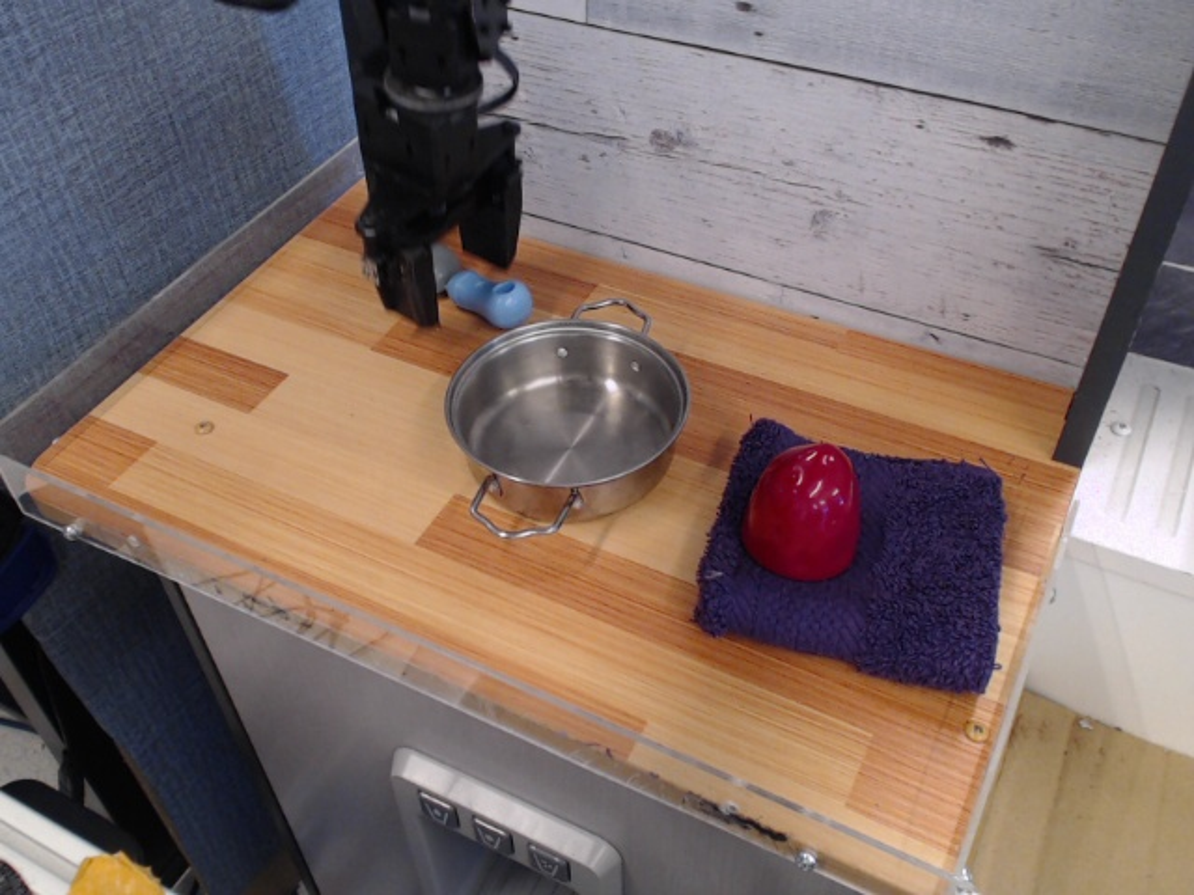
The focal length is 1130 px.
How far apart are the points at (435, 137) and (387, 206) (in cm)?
3.6
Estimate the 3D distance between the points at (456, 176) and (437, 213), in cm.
2.4
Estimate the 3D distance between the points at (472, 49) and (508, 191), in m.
0.083
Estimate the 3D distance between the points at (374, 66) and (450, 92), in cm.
4.1
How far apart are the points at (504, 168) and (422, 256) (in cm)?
6.7
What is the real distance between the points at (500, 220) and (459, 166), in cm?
5.2
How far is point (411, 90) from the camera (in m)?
0.454
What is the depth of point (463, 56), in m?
0.448
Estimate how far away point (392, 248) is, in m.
0.482
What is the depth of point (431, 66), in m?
0.446
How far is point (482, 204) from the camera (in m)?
0.526
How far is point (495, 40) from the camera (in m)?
0.457
